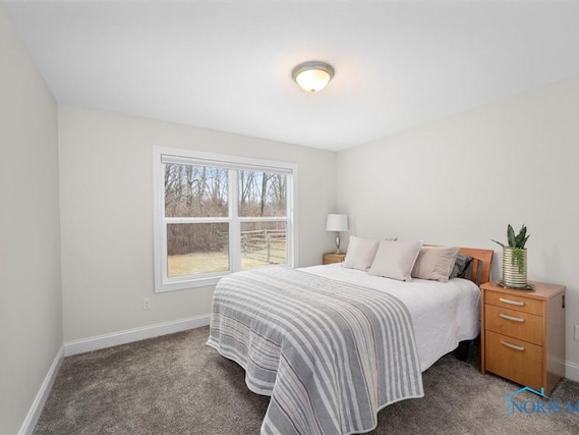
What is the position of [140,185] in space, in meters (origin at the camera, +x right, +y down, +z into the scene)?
(-1.62, -0.35, 3.09)

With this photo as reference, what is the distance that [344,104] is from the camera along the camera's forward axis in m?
2.81

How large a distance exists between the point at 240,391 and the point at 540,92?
3.48 meters

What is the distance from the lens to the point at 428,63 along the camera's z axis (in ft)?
6.83

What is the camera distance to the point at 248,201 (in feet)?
13.0

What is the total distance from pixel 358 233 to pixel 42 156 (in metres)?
3.66

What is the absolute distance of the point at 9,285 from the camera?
1498 millimetres

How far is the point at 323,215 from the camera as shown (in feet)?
14.9

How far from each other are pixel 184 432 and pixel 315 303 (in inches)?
43.4

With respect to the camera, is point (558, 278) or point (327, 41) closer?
point (327, 41)

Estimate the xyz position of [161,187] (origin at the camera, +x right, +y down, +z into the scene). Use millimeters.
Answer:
(-1457, -336, 3221)

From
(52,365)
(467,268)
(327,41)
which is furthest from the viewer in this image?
(467,268)

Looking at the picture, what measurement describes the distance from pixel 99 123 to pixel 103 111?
0.45 ft

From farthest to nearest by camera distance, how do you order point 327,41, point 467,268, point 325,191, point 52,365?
1. point 325,191
2. point 467,268
3. point 52,365
4. point 327,41

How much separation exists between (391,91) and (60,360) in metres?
3.81

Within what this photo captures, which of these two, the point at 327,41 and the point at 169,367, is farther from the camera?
the point at 169,367

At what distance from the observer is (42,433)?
172 cm

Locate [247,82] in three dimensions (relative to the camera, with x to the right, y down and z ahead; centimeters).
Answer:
(-35, -112, 235)

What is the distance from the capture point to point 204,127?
11.3 feet

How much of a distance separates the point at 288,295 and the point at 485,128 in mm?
2543

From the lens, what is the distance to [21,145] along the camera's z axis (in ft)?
5.65

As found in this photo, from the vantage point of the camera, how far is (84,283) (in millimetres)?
2787

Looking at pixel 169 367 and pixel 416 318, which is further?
pixel 169 367
